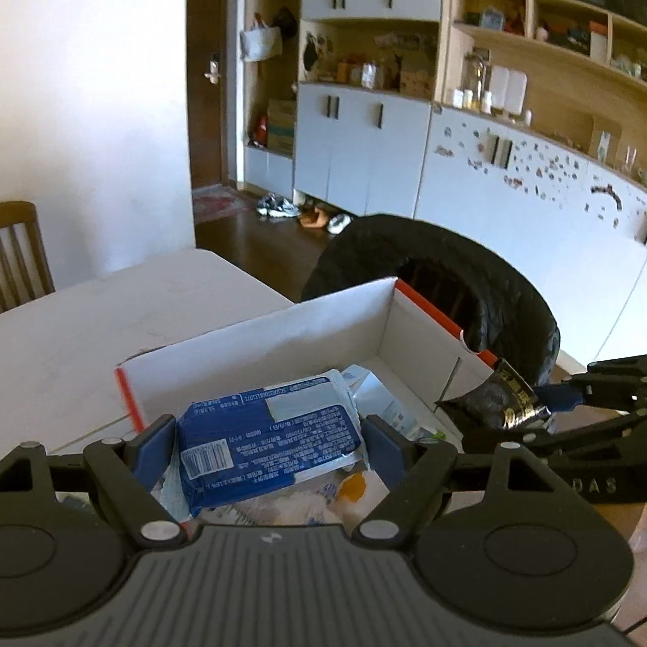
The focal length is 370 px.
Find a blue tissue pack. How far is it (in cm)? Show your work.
Location: (262, 441)
Opposite edges: (179, 464), (356, 409)
Apparent span = sqrt((356 - 179)^2 + (464 - 409)^2) = 185 px
Real span: about 7.2 cm
Distance from the camera = focal length * real span / apparent span = 370 * 7.2 / 185 = 14.4 cm
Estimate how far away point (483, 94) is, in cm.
142.5
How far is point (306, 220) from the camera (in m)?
2.501
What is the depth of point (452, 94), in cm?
145.5
